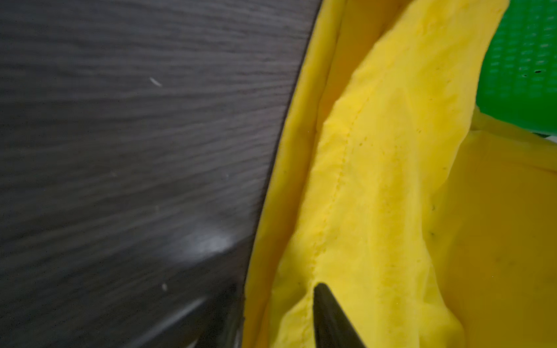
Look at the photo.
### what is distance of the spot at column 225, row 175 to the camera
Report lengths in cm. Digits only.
8.3

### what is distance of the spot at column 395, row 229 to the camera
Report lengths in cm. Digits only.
13.3

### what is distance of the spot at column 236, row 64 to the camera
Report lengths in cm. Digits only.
7.7

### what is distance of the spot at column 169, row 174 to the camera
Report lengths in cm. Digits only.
7.0

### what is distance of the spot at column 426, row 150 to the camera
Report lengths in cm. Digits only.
15.1

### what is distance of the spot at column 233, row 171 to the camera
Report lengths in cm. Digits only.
8.5

